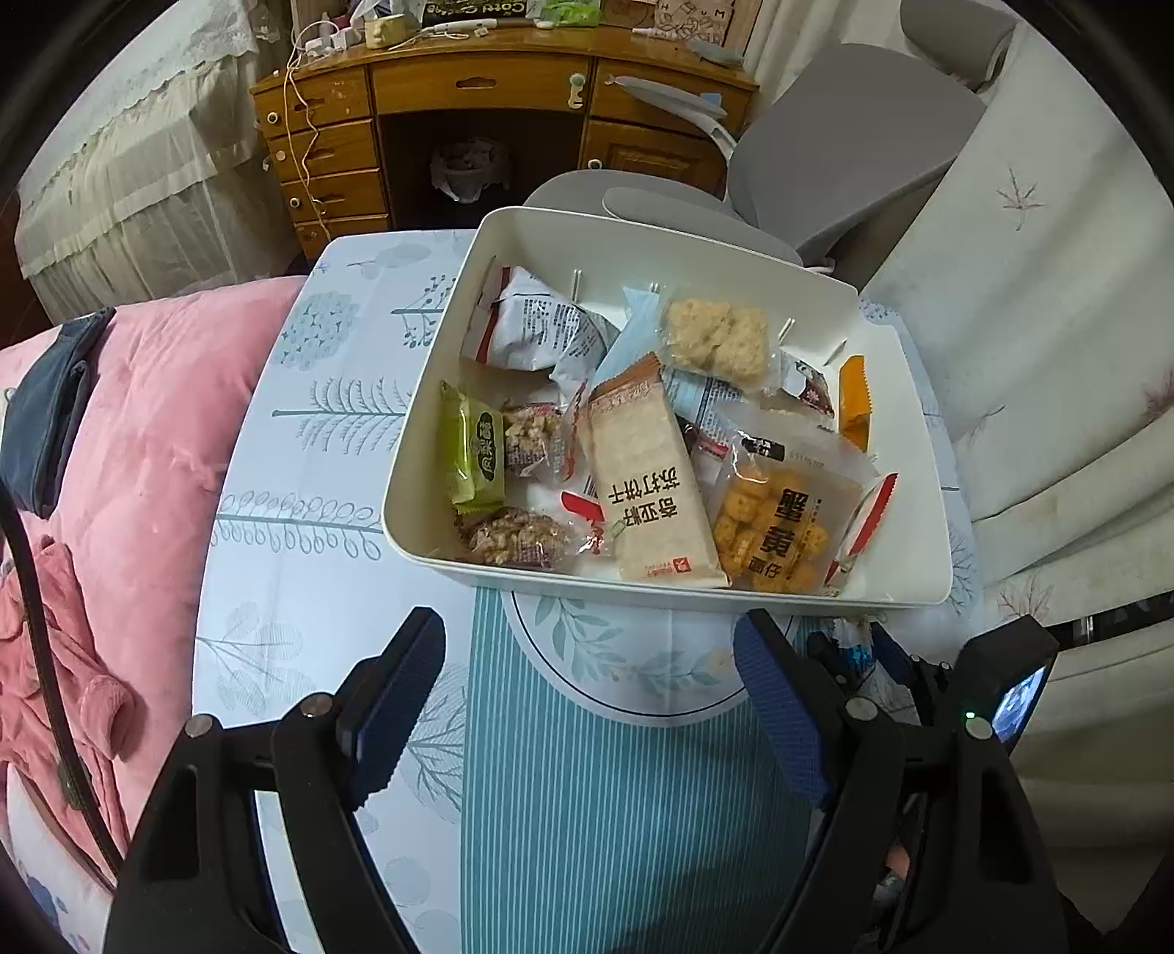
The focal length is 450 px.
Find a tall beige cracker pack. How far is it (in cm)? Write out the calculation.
Location: (650, 485)
Edges: (597, 497), (692, 468)
Span in the image = sqrt((692 - 597)**2 + (497 - 468)**2) = 99 px
Real span ~ 5.8 cm
Distance from the camera = focal length * real span / span in the image = 450 * 5.8 / 99 = 26.4 cm
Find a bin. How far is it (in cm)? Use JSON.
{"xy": [441, 412], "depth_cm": 23.3}
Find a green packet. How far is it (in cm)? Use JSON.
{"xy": [474, 452], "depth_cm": 23.7}
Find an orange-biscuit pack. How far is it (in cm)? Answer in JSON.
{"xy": [778, 529], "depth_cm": 23.1}
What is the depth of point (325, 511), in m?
0.266
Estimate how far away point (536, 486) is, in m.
0.273
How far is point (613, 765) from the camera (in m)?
0.235
